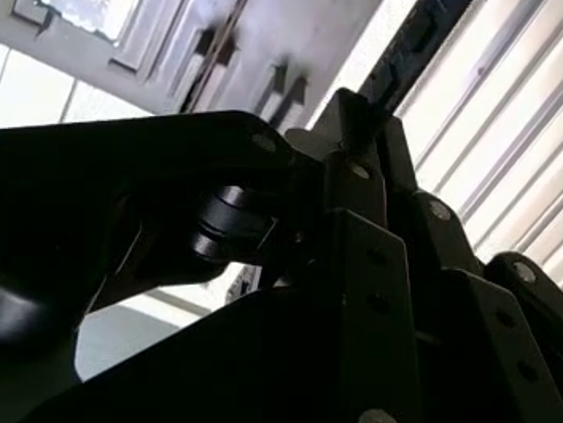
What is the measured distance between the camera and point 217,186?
0.10 metres

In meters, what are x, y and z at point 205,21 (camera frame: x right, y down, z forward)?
(-0.032, -0.081, 0.265)

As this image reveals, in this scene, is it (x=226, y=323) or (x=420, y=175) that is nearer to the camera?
(x=226, y=323)

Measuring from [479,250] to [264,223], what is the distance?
0.25m

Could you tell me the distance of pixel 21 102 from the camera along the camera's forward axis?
30.3cm

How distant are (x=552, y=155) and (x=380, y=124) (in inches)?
7.52

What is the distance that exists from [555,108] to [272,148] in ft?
0.72

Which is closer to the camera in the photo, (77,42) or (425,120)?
(77,42)

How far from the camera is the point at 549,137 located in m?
0.29

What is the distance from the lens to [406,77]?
138mm

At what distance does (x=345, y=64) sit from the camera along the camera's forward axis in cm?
27.4

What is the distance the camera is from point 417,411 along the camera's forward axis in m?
0.07

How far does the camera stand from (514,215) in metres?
0.32

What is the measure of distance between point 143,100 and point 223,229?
7.74 inches

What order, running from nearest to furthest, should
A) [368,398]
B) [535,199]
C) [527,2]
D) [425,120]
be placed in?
[368,398] < [527,2] < [425,120] < [535,199]

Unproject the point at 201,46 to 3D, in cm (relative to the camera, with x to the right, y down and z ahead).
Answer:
(-3.4, -7.1, 26.9)

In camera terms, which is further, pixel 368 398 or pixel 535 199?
pixel 535 199

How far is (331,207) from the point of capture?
10.2cm

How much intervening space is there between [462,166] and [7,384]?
0.877 ft

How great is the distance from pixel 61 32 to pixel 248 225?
19.9 centimetres

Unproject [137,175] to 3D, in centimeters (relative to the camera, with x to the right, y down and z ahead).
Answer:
(-2.0, -0.5, 9.1)

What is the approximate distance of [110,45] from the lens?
0.27 metres

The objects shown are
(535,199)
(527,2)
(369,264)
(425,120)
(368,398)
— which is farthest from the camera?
(535,199)
